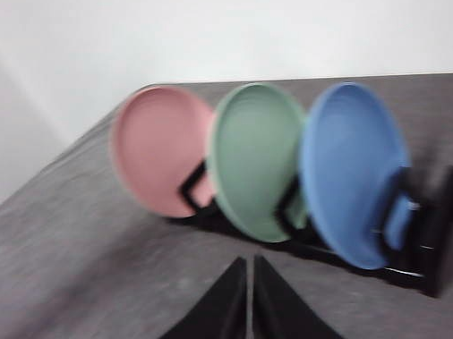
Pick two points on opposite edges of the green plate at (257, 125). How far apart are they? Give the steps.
Actual span ≈ 18.6 cm
Edge pixels: (242, 231), (263, 83)
Span in the image = √((263 - 242)² + (231 - 83)²) = 149 px
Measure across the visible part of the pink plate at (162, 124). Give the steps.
Actual span ≈ 18.6 cm
Edge pixels: (145, 206), (169, 87)
Span in the image = √((169 - 145)² + (206 - 87)²) = 121 px
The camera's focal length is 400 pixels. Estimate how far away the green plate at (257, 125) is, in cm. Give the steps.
Depth = focal length · actual span / span in the image = 400 · 18.6 / 149 = 49.9 cm
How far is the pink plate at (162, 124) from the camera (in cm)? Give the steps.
Depth = focal length · actual span / span in the image = 400 · 18.6 / 121 = 61.5 cm
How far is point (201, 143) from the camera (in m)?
0.65
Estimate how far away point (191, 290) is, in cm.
52.4
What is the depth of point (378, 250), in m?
0.44
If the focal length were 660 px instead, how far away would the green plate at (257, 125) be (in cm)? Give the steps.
Depth = focal length · actual span / span in the image = 660 · 18.6 / 149 = 82.4 cm
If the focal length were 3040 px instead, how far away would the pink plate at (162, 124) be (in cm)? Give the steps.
Depth = focal length · actual span / span in the image = 3040 · 18.6 / 121 = 467.3 cm
